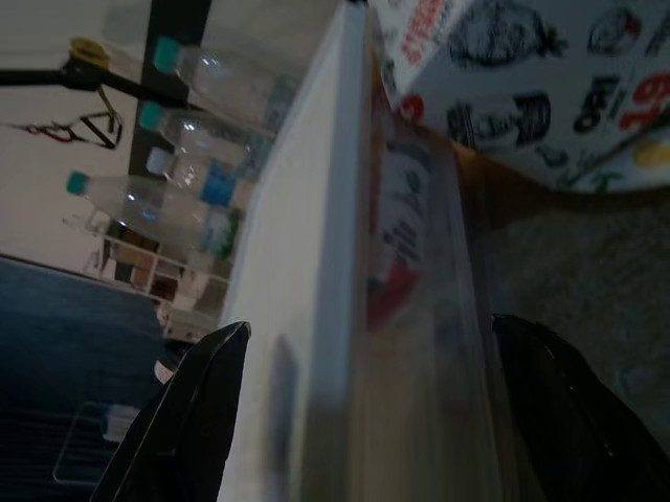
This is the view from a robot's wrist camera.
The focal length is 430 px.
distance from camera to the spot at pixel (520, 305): 18 centimeters
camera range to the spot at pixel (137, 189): 51 centimeters
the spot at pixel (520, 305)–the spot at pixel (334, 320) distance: 11 centimeters
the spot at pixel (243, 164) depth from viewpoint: 47 centimeters
